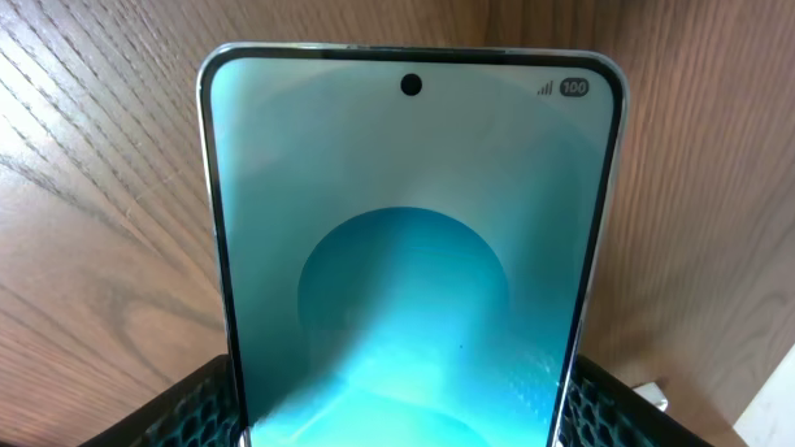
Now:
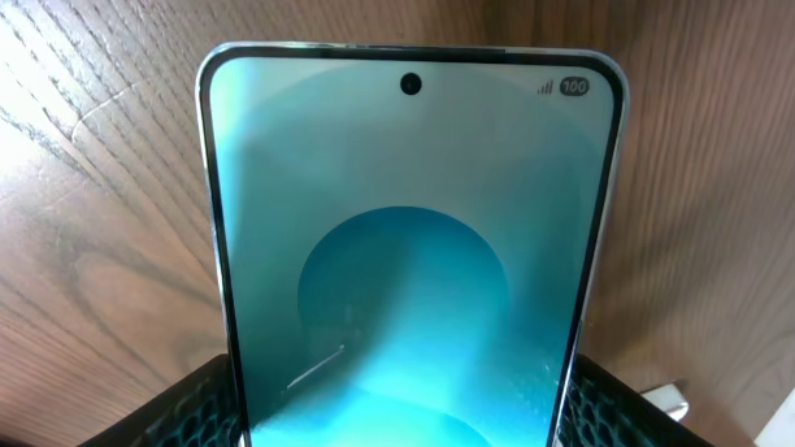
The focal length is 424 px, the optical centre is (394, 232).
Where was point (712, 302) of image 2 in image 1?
[688, 311]
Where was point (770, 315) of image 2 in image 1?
[742, 319]
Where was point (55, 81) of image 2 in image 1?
[115, 171]
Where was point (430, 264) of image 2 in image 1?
moved
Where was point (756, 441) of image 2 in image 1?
[734, 427]
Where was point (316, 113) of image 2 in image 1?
moved
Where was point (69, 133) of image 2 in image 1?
[124, 209]
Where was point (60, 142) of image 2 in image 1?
[116, 216]
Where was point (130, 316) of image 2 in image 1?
[167, 350]
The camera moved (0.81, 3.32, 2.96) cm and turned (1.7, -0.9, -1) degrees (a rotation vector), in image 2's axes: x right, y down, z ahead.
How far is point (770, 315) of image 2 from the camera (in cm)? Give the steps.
Match in image 1: (742, 319)
Lens distortion: small
With the camera's turn undone = (742, 319) rotated by (-1.7, 0.9, 1) degrees = (754, 340)
Disparity in y = 340 - 315 = 25 px
Pixels from centre = 340 - 232 = 108 px
Depth = (focal length * move down - pixels from centre * move ahead) / disparity = (424 * 3.32 - 108 * 2.96) / 25 = (1407.68 - 319.68) / 25 = 1088 / 25 = 43.5 cm
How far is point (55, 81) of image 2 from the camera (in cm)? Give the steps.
Match in image 1: (115, 171)
Lens distortion: small
With the camera's turn undone = (115, 171) rotated by (-1.7, 0.9, 1) degrees = (126, 180)
Disparity in y = 180 - 81 = 99 px
Pixels from centre = 180 - 232 = -52 px
Depth = (focal length * move down - pixels from centre * move ahead) / disparity = (424 * 3.32 - (-52) * 2.96) / 99 = (1407.68 - (-153.92)) / 99 = 1561.6 / 99 = 15.8 cm
